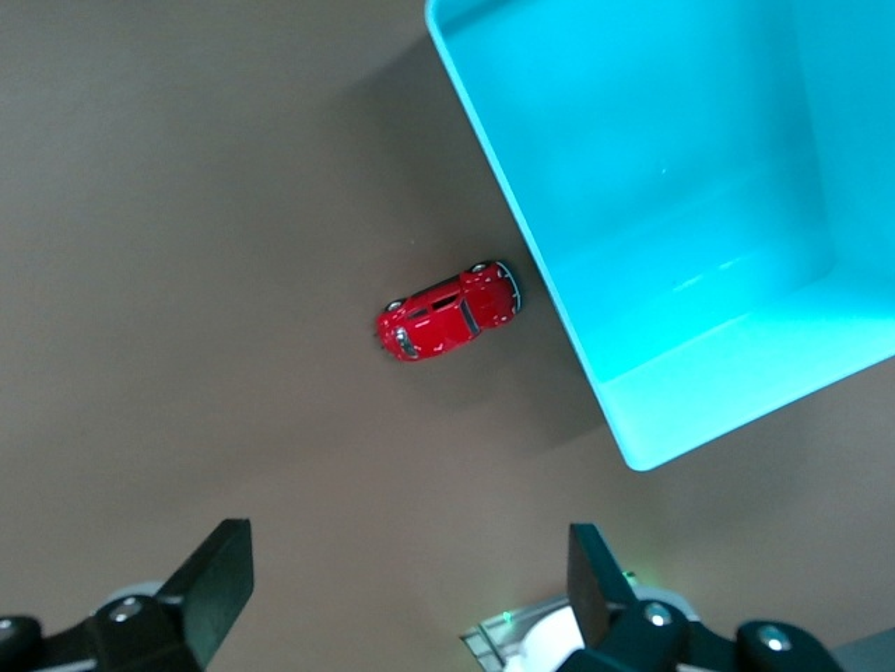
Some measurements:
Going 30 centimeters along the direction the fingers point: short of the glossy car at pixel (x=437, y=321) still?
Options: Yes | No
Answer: No
